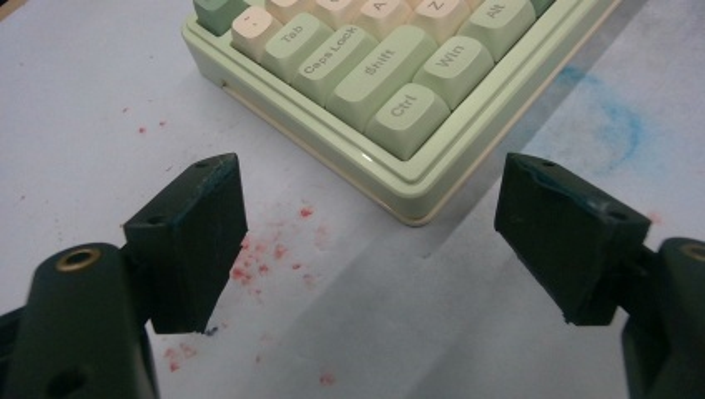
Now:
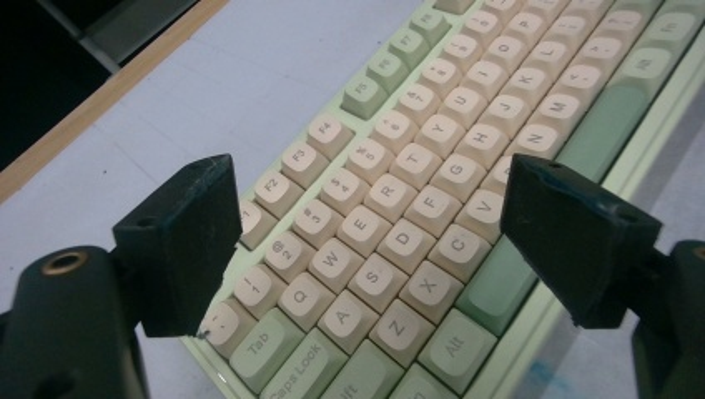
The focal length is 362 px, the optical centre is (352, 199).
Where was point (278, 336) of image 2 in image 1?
[313, 26]
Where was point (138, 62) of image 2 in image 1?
out of view
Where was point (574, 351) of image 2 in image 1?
[607, 55]
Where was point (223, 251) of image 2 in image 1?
on the gripper
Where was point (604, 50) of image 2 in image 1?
out of view
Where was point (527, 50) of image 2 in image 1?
out of view
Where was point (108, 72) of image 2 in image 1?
out of view
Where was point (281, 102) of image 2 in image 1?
out of view
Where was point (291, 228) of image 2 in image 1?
out of view
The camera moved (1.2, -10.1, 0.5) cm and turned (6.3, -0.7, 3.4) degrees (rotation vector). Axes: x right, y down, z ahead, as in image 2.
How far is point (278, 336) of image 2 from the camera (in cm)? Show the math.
In image 1: (313, 26)
Lens distortion: small
Without the rotation = (313, 26) rotated by (-6.3, 0.7, -3.4) degrees = (311, 75)
Disparity in y = 75 - 336 = -261 px
Pixels from centre = 75 - 199 = -124 px
Depth = (focal length * move down - pixels from centre * move ahead) / disparity = (362 * (-10.1) - (-124) * 0.5) / (-261) = (-3656.2 - (-62)) / (-261) = -3594.2 / (-261) = 13.8 cm
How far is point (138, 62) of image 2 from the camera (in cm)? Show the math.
In image 1: out of view, so can't triangulate
Depth: about 40.1 cm
